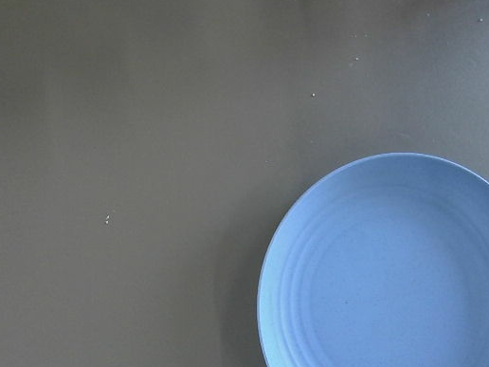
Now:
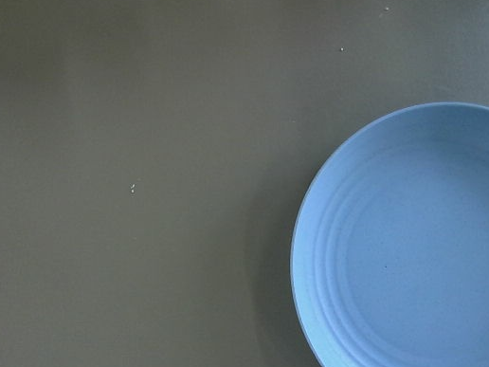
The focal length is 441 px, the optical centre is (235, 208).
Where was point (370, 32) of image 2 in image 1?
[340, 80]
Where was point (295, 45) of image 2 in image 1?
[270, 88]
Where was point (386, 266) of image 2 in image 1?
[346, 301]
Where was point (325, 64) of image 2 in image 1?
[298, 107]
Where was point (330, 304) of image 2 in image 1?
[293, 338]
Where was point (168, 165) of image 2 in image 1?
[143, 197]
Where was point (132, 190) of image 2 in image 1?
[107, 220]
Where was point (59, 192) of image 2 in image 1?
[34, 219]
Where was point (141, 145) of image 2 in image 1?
[118, 177]
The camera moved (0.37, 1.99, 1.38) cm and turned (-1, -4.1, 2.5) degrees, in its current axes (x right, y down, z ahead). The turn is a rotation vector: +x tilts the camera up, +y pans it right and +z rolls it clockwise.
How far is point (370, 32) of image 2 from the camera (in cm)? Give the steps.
Match in image 1: (340, 80)
Lens distortion: small
Without the rotation = (340, 80) rotated by (1, 4.1, -2.5) degrees = (369, 64)
Shift in y = 64 - 32 = 32 px
Pixels from centre = 64 - 208 = -144 px
Depth = (focal length * move down - pixels from centre * move ahead) / shift = (441 * 1.99 - (-144) * 1.38) / 32 = (877.59 - (-198.72)) / 32 = 1076.31 / 32 = 33.6 cm
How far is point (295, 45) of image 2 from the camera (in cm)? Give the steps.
Match in image 1: (270, 88)
Lens distortion: small
Without the rotation = (270, 88) rotated by (1, 4.1, -2.5) degrees = (297, 77)
Shift in y = 77 - 45 = 32 px
Pixels from centre = 77 - 208 = -131 px
Depth = (focal length * move down - pixels from centre * move ahead) / shift = (441 * 1.99 - (-131) * 1.38) / 32 = (877.59 - (-180.78)) / 32 = 1058.37 / 32 = 33.1 cm
